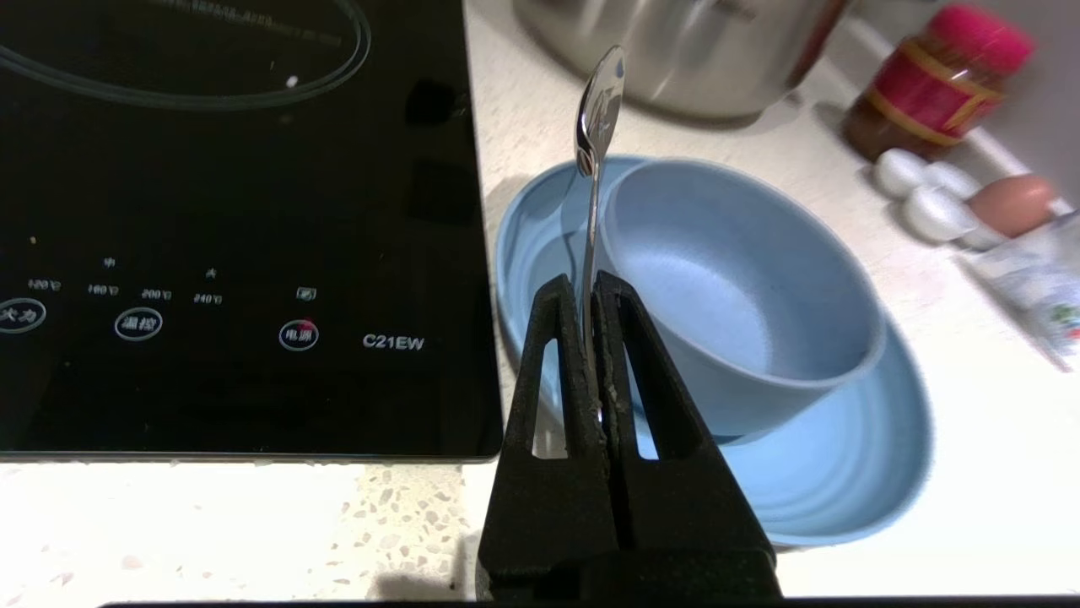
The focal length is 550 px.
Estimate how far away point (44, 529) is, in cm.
14.0
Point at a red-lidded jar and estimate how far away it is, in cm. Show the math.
Pixel: (935, 89)
Endpoints: (893, 53), (976, 122)
Apparent span = sqrt((976 - 893)^2 + (122 - 53)^2) = 108 px
True span ≈ 8.2 cm
Depth = focal length * true span / apparent span = 550 * 8.2 / 108 = 41.8 cm
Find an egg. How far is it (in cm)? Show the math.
Pixel: (1010, 203)
Endpoints: (1003, 179), (1029, 231)
Apparent span = sqrt((1029 - 1003)^2 + (231 - 179)^2) = 58 px
True span ≈ 4.1 cm
Depth = focal length * true span / apparent span = 550 * 4.1 / 58 = 38.9 cm
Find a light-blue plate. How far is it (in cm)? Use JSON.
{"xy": [830, 475], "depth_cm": 21.8}
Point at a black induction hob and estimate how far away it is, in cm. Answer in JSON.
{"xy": [245, 302], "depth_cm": 19.3}
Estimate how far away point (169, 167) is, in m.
0.223
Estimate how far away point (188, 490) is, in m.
0.155
